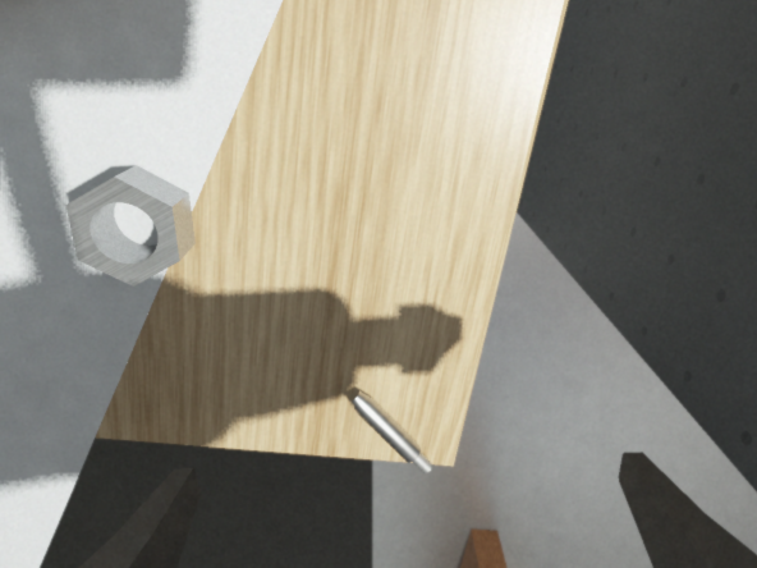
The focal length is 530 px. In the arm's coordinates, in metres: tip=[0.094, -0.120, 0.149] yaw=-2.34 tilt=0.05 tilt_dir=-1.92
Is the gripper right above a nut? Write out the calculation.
Nut: at (115, 246)
Going straight down, the gripper lands at: (396, 320)
Error right in the picture ≈ -0.094 m
Error up in the picture ≈ 0.040 m
Picture right, in the arm's axes = (cos(yaw), sin(yaw)) = (cos(-2.34), sin(-2.34)) = (-0.696, -0.718)
Picture up, in the arm's axes = (-sin(yaw), cos(yaw)) = (0.718, -0.696)
Move = error right × picture right + error up × picture up = -0.094 × (-0.696, -0.718) + 0.040 × (0.718, -0.696) = (0.094, 0.040) m
New position = tip + move = (0.094, -0.120) + (0.094, 0.040) = (0.188, -0.080) m
Length of the move = √(0.094² + 0.040²) = 0.102 m
Lined up (within 0.02 m)? 0.102 ≥ 0.02, so no
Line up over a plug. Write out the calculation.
Plug: at (389, 430)
Going straight down, the gripper lands at: (396, 320)
Error right in the picture ≈ -0.005 m
Error up in the picture ≈ -0.047 m
Picture right, in the arm's axes = (cos(yaw), sin(yaw)) = (cos(-2.34), sin(-2.34)) = (-0.696, -0.718)
Picture up, in the arm's axes = (-sin(yaw), cos(yaw)) = (0.718, -0.696)
Move = error right × picture right + error up × picture up = -0.005 × (-0.696, -0.718) + (-0.047) × (0.718, -0.696) = (-0.030, 0.036) m
New position = tip + move = (0.094, -0.120) + (-0.030, 0.036) = (0.064, -0.084) m
Length of the move = √((-0.030)² + 0.036²) = 0.047 m
Lined up before the move (within 0.02 m)? 0.047 ≥ 0.02, so no
